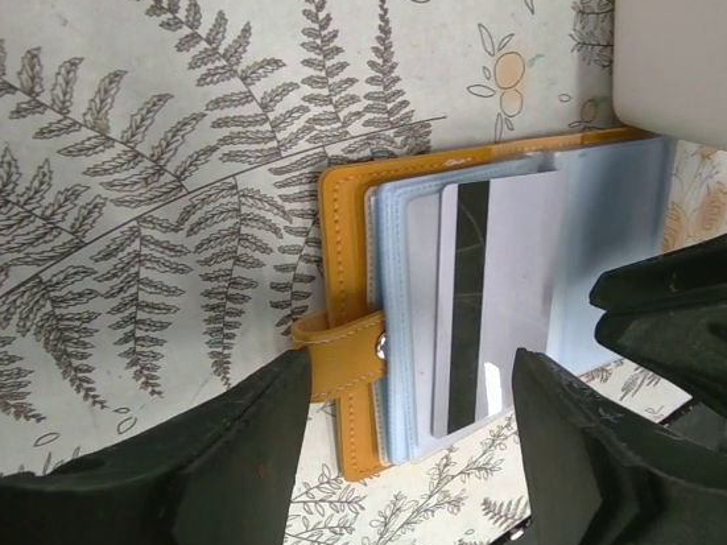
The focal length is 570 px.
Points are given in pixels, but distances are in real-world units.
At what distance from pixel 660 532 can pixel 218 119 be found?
122mm

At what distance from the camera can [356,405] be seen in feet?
0.574

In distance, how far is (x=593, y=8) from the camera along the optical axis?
0.614 feet

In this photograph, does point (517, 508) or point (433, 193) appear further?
point (517, 508)

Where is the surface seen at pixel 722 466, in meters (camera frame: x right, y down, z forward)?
(0.048, 0.026, 0.069)

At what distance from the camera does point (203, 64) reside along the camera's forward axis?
5.23 inches

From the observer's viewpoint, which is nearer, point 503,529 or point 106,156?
point 106,156

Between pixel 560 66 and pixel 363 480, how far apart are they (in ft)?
0.512

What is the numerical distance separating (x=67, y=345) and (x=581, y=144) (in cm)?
16.8

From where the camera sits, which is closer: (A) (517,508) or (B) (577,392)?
(B) (577,392)

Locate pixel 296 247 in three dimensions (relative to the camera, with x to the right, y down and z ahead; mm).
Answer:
(-18, -7, 157)

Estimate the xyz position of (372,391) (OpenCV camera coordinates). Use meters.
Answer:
(0.003, 0.037, 0.174)

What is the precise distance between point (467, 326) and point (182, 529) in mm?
126

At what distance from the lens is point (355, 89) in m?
0.153

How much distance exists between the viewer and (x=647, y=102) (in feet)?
0.600

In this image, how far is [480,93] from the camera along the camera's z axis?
174mm

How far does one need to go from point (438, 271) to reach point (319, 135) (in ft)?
0.171

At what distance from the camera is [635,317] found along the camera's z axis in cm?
17.3

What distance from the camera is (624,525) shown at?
0.217ft

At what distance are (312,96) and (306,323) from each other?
0.200 ft

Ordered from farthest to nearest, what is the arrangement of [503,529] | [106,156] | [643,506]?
[503,529]
[106,156]
[643,506]

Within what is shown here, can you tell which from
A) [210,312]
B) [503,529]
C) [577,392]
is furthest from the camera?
[503,529]

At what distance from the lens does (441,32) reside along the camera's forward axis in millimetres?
161
